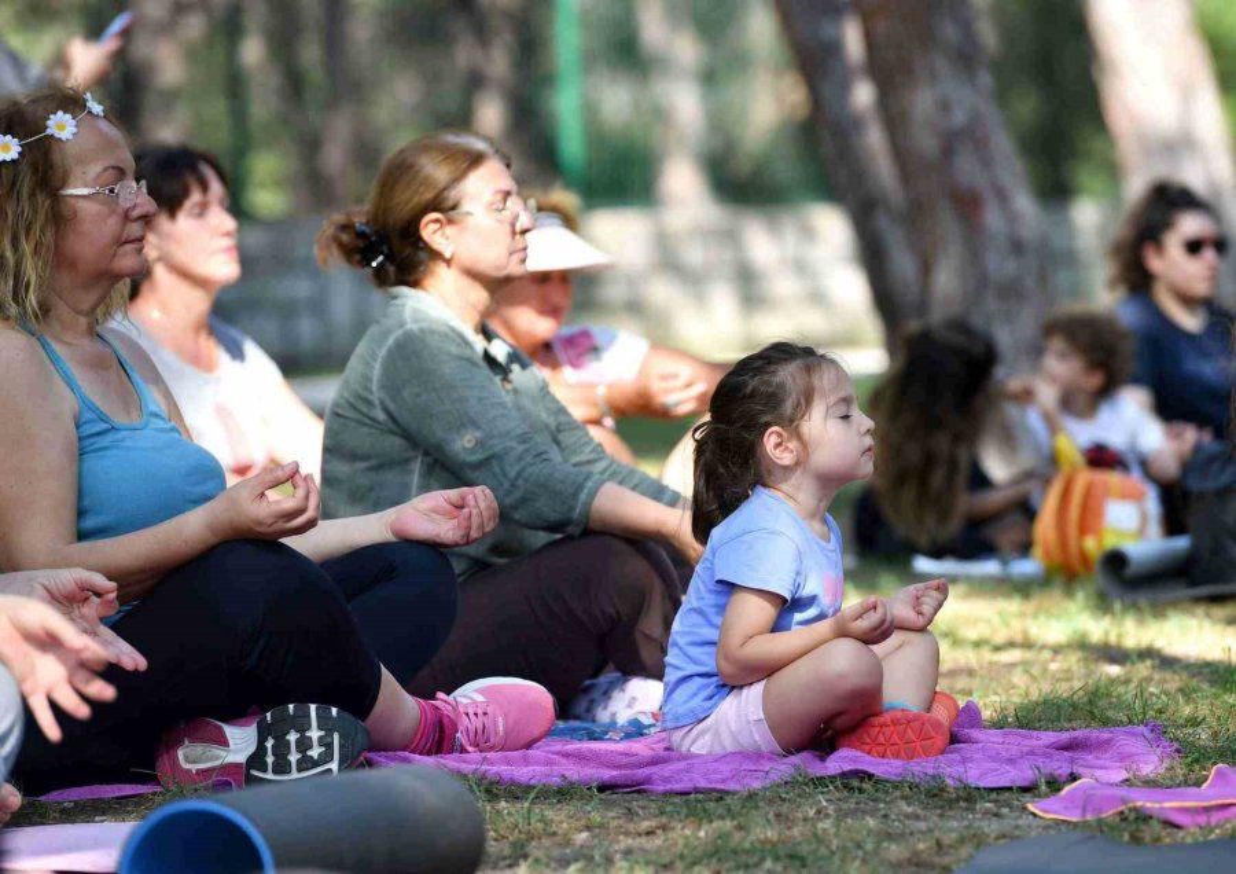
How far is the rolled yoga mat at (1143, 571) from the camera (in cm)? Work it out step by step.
Opposite edges: (1096, 576), (1187, 565)
True size ≈ 32.9 cm
Size in pixels = √((1187 − 1096)² + (576 − 565)²) = 92 px
Focal length ≈ 3850 px
Distance from the camera = focal length × true size / size in pixels = 3850 × 32.9 / 92 = 1376.8 cm
